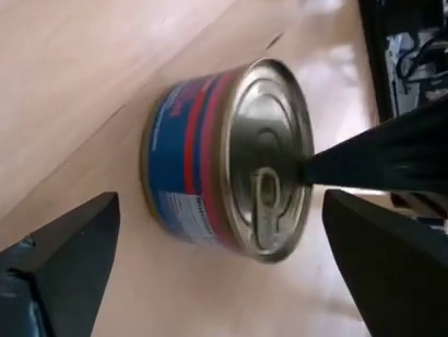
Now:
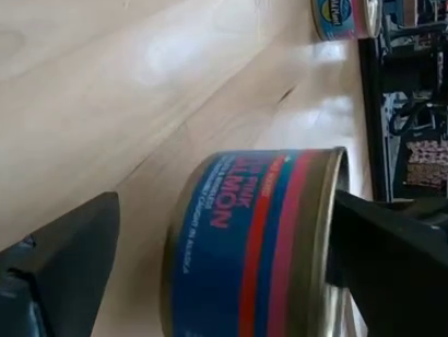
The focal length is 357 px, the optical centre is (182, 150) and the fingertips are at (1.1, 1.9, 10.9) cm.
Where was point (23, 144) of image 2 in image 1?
out of view
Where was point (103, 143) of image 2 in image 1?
[72, 97]
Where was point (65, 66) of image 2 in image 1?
[20, 19]
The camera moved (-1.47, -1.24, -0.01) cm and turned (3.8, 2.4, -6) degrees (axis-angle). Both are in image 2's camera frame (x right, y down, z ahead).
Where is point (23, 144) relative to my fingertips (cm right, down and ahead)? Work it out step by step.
Match in image 1: out of view, so can't triangulate
Estimated depth ≈ 9.8 cm
Right of the camera = (x - centre x) · depth / focal length = (23 - 182) · 9.8 / 357 = -4.4 cm
Down from the camera = (y - centre y) · depth / focal length = (144 - 150) · 9.8 / 357 = -0.2 cm
Offset = (right, down, depth) - fingertips = (-4.4, -0.2, 9.8) - (1.1, 1.9, 10.9) = (-5.5, -2.1, -1.1) cm
Between the fingers? no
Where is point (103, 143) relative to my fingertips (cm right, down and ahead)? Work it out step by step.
Match in image 1: (72, 97)
Lens distortion: small
Without the rotation = (72, 97) rotated by (-3.8, -2.4, 6) degrees = (61, 108)
Disparity in x = 61 - 103 = -42 px
Pixels from centre = 61 - 182 = -121 px
Depth = (focal length · move right - pixels from centre · move ahead) / disparity = (357 · (-1.47) - (-121) · (-0.01)) / (-42) = (-524.79 - 1.21) / (-42) = -526 / (-42) = 12.5 cm
Right of the camera = (x - centre x) · depth / focal length = (103 - 182) · 12.5 / 357 = -2.8 cm
Down from the camera = (y - centre y) · depth / focal length = (143 - 150) · 12.5 / 357 = -0.2 cm
Offset = (right, down, depth) - fingertips = (-2.8, -0.2, 12.5) - (1.1, 1.9, 10.9) = (-3.9, -2.1, 1.6) cm
Between the fingers? no
